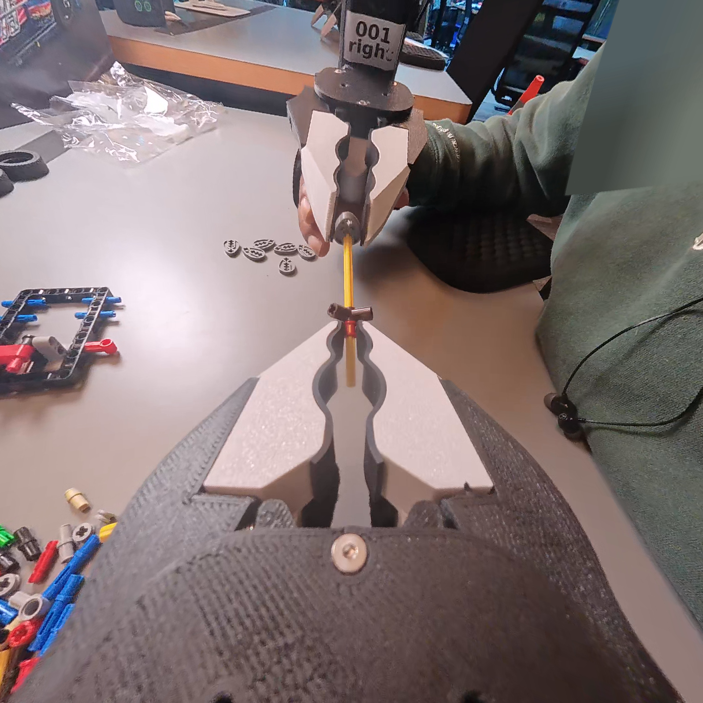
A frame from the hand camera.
The yellow axle near (348, 274) and the grey table near (190, 361): which of them is farther from the lens? The grey table
Say which is nearer to the lens: point (227, 88) or the dark brown cross connector near (350, 312). The dark brown cross connector near (350, 312)
what depth is point (152, 394) at 0.191 metres
